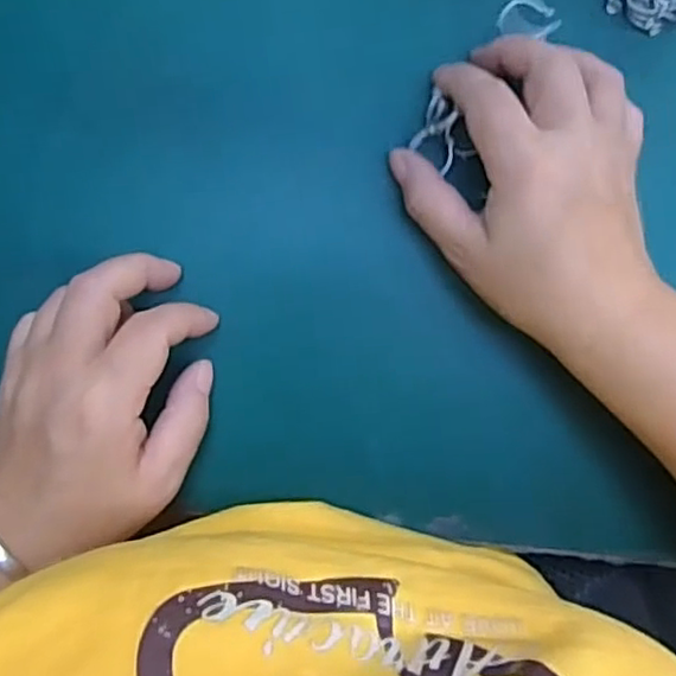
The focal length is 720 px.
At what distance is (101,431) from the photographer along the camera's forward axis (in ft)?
0.92

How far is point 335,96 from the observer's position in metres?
0.33

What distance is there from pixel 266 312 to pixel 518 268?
0.11 meters

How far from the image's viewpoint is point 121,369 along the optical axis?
0.929 ft

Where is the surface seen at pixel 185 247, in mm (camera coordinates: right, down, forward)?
(-72, -45, 330)

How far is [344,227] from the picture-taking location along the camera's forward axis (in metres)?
0.33

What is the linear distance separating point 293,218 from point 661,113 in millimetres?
184

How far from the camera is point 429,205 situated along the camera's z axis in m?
0.31

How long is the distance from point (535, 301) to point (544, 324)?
0.034 feet

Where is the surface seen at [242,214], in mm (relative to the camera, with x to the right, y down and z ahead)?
(-46, -61, 334)

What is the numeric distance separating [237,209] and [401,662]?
0.20 meters

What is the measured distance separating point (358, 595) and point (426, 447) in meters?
0.11

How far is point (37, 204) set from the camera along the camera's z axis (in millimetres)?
324

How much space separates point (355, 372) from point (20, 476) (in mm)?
147

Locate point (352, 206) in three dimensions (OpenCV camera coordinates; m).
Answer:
(0.006, -0.064, 0.333)

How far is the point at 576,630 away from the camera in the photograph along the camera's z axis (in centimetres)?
24.7

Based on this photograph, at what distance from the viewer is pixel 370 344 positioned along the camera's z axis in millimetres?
338

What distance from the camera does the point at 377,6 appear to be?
0.33 metres
